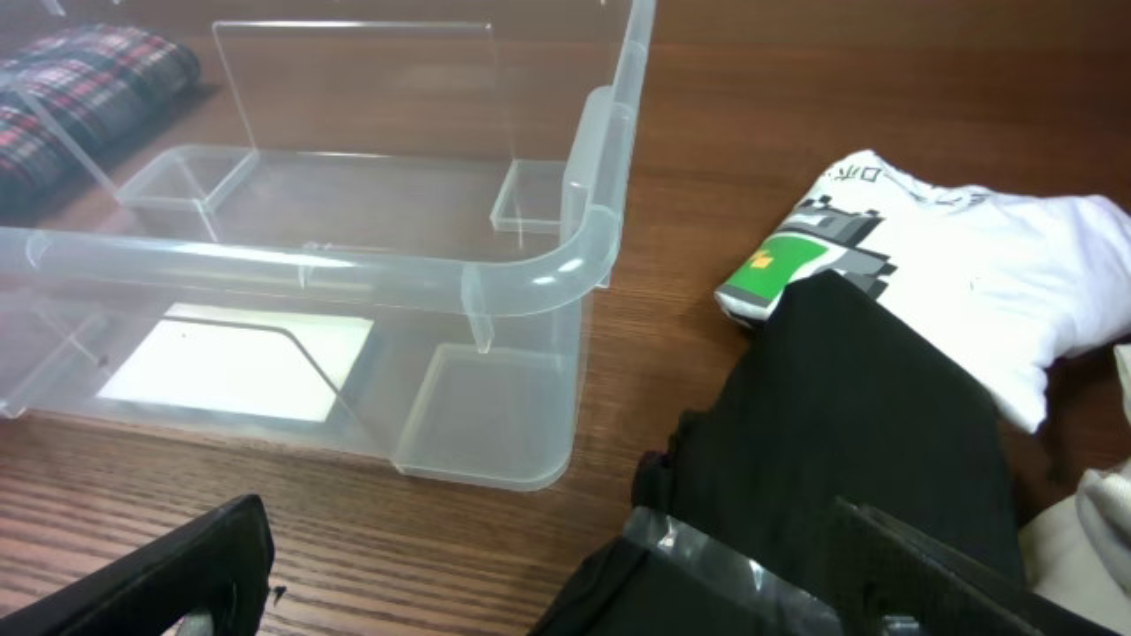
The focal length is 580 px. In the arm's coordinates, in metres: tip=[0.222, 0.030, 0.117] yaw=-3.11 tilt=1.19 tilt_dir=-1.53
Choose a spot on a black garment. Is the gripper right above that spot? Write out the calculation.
Black garment: pixel (868, 424)
Going straight down, the gripper lands: below the picture
Gap right in the picture ≈ 0.097 m
Gap up in the picture ≈ 0.063 m
Picture right, in the arm's axes = (cos(yaw), sin(yaw)) = (cos(-3.11), sin(-3.11)) = (-1.000, -0.032)
Picture up, in the arm's axes = (-sin(yaw), cos(yaw)) = (0.032, -1.000)
Move = gap right * picture right + gap up * picture up = 0.097 * (-1.000, -0.032) + 0.063 * (0.032, -1.000) = (-0.095, -0.066) m
New position = tip + move = (0.222, 0.030) + (-0.095, -0.066) = (0.127, -0.036) m
Length of the move = sqrt((-0.095)^2 + (-0.066)^2) = 0.116 m
Lined up (within 0.02 m)? 0.116 >= 0.02, so no
